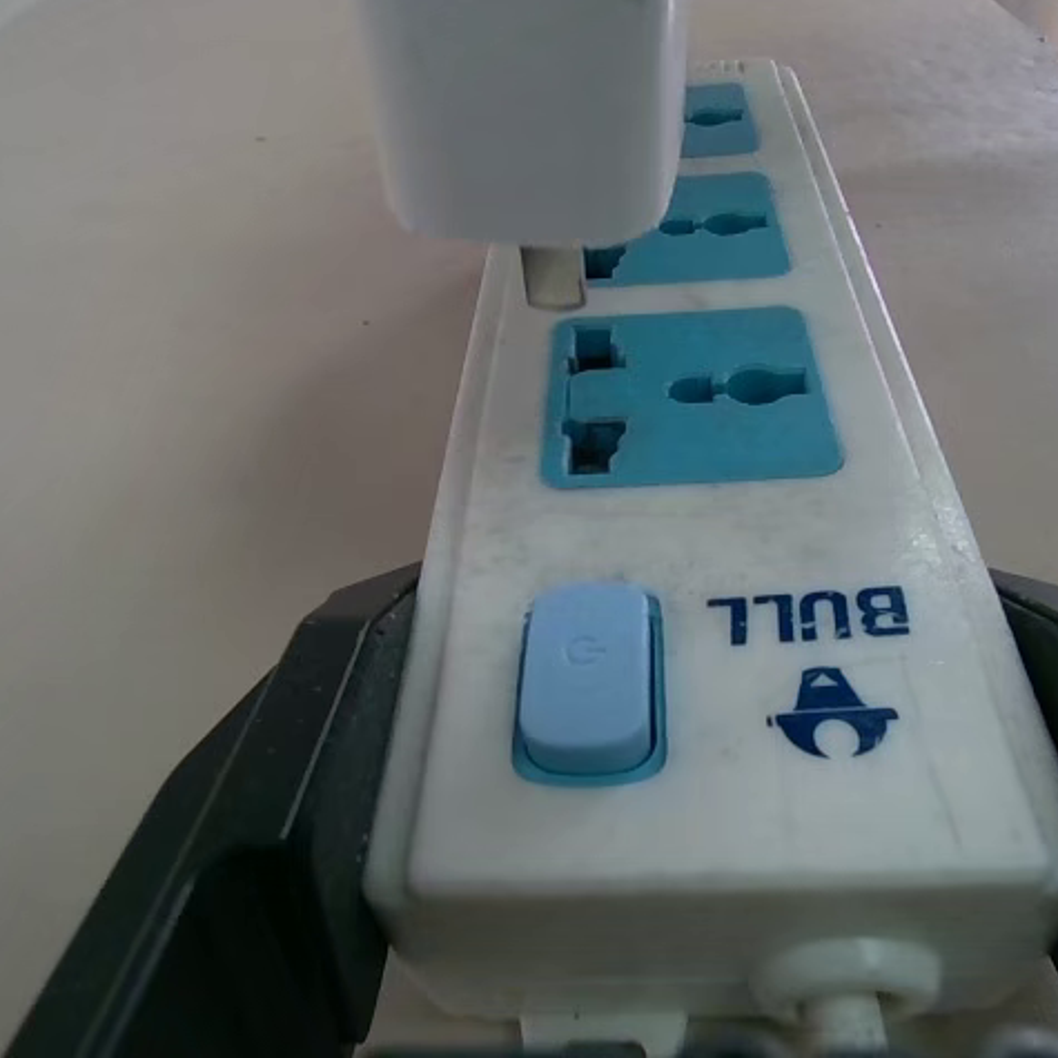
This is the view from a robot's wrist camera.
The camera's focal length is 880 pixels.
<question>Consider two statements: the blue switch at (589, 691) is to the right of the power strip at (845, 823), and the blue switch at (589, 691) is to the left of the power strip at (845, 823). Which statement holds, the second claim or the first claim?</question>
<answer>the second claim</answer>
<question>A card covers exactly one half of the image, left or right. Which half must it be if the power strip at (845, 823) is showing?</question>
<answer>left</answer>
